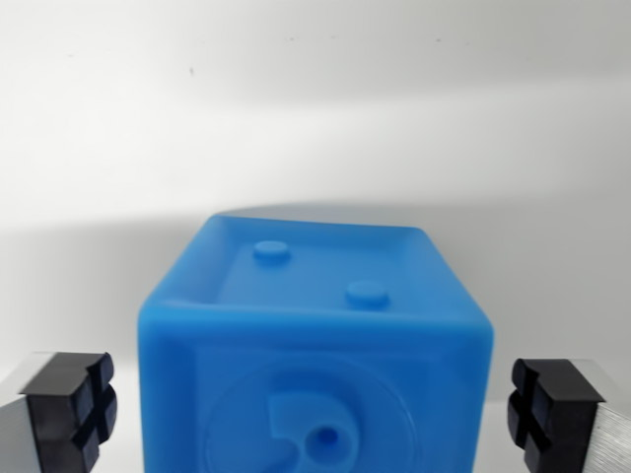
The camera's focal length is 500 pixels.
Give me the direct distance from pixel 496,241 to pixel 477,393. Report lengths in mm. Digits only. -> 54
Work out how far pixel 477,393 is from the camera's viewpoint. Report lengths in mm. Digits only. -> 78
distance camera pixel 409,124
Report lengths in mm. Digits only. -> 114
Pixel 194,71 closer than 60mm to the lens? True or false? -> False.
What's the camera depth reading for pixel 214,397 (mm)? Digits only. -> 76
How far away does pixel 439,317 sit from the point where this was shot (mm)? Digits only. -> 76
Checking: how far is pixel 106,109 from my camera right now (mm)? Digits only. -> 114
